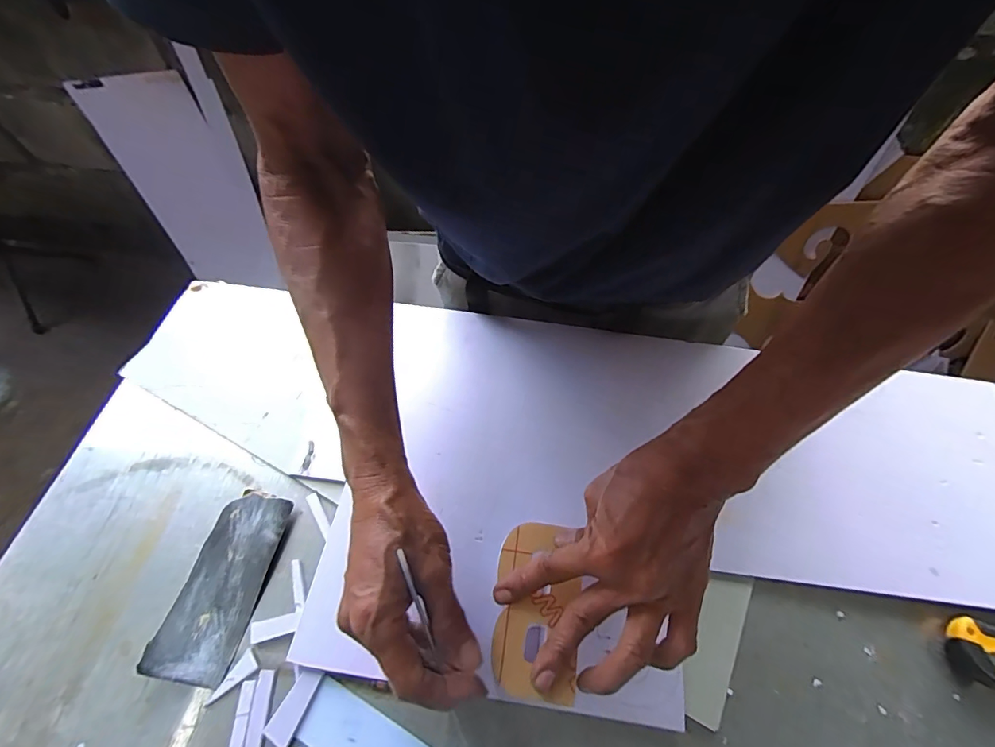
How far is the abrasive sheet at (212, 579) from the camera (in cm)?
36.8
